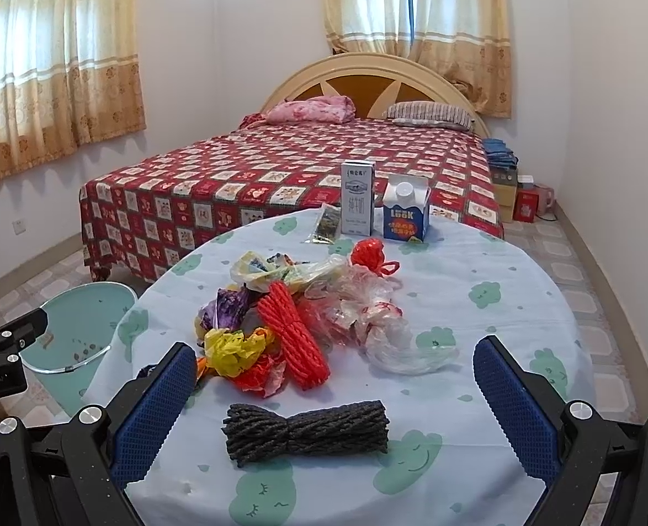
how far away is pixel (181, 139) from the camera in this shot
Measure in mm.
2721 millimetres.
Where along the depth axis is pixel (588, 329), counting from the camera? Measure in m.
1.143 metres.
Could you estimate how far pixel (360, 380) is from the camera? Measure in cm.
31.9 centimetres.
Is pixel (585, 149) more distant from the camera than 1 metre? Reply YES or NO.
YES.
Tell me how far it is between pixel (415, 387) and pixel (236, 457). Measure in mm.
175 millimetres.
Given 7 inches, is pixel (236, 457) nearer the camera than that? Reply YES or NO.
NO.
